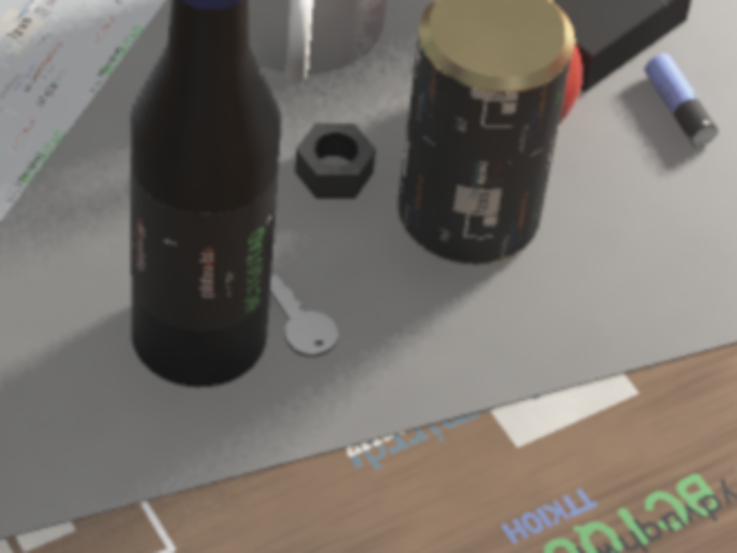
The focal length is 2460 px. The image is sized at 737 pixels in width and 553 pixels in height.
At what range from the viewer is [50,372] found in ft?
3.477

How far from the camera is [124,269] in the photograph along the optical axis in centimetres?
109.9

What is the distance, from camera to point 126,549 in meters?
1.008

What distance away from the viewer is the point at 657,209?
1144mm

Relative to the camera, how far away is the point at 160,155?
95.5 centimetres

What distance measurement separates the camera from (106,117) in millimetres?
1156

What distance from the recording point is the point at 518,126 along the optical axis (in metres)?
1.041
